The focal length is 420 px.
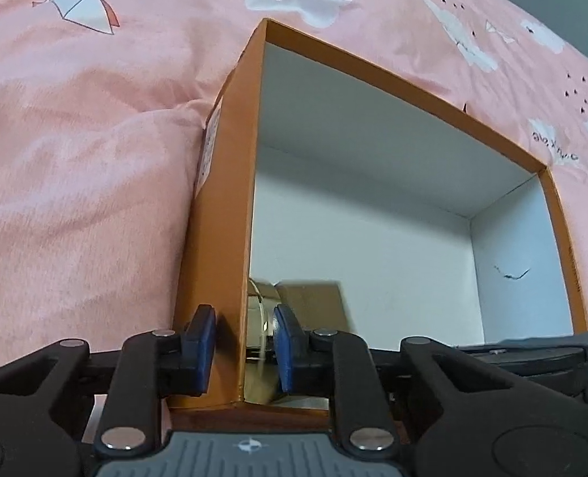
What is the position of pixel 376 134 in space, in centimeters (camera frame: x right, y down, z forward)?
(6.4, -7.9, 31.3)

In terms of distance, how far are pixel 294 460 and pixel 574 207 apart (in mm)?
436

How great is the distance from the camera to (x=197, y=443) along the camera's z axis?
0.199 feet

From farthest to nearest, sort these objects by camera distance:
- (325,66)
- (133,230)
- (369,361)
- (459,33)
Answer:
(459,33) > (325,66) > (133,230) > (369,361)

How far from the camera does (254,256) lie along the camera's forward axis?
29.4 centimetres

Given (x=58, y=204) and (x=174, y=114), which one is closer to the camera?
(x=58, y=204)

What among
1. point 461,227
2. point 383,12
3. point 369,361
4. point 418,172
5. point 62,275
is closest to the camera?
point 369,361

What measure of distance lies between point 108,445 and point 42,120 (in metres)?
0.215

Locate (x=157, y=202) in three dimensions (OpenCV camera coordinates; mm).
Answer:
(-73, -19, 218)

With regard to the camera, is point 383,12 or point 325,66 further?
point 383,12

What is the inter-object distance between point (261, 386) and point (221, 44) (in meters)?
0.292

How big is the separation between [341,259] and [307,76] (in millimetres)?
142

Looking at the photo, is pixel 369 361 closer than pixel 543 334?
Yes

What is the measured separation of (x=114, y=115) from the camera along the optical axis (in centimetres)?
24.4

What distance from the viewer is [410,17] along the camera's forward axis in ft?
1.647

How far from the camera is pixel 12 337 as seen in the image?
5.30 inches

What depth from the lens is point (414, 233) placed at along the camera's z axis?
14.84 inches

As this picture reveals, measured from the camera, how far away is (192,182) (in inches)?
9.98

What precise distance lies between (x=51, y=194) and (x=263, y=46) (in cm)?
13.0

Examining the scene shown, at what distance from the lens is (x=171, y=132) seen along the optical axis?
0.259m

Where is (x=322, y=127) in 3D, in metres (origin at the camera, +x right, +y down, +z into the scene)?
(0.022, -0.083, 0.308)

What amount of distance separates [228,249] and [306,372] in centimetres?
7.5

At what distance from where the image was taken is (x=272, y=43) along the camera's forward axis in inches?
9.32
